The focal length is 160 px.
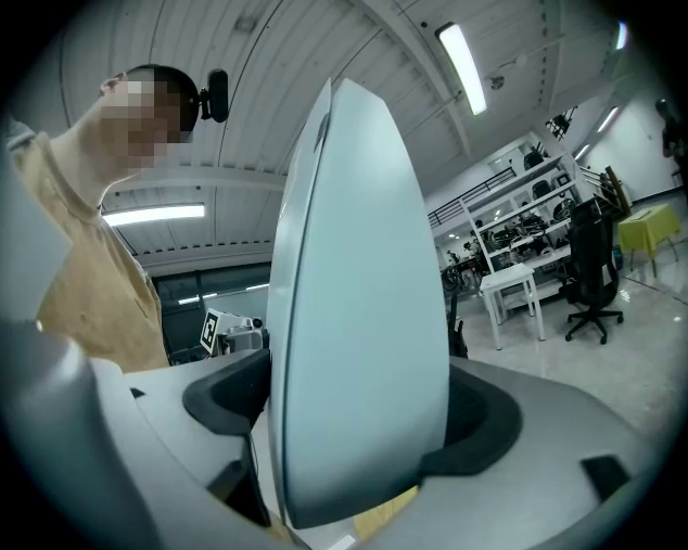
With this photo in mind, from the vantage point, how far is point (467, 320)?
2.61m

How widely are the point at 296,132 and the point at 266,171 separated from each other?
2.103 ft

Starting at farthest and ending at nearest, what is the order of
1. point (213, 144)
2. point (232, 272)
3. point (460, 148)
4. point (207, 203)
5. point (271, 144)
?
1. point (232, 272)
2. point (460, 148)
3. point (207, 203)
4. point (271, 144)
5. point (213, 144)

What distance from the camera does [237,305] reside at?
3113 millimetres

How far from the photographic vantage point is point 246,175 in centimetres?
157.9

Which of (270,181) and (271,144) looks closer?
(271,144)

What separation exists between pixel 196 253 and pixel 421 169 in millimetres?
4656

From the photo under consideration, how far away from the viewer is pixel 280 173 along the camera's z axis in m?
1.87

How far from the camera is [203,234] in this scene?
2297 millimetres

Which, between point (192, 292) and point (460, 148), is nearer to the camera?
point (460, 148)

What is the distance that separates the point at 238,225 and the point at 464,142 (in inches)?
156.95

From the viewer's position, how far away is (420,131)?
1.75 m

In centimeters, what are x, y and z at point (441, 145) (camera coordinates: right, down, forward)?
(164.7, -216.9, 208.5)

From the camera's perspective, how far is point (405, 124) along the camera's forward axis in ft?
5.21

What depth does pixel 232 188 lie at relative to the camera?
176.1 centimetres

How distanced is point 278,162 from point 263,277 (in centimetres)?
267.3

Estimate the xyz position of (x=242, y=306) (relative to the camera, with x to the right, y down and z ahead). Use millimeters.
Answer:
(-2184, 688, 3173)

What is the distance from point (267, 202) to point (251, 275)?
1895 mm

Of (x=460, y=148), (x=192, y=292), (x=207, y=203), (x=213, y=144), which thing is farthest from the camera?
(x=192, y=292)

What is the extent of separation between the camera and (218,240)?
2.64 meters

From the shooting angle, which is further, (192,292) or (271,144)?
(192,292)

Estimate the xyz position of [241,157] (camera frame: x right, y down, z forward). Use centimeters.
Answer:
(-114.6, -130.9, 140.9)

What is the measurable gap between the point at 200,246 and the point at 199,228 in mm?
628
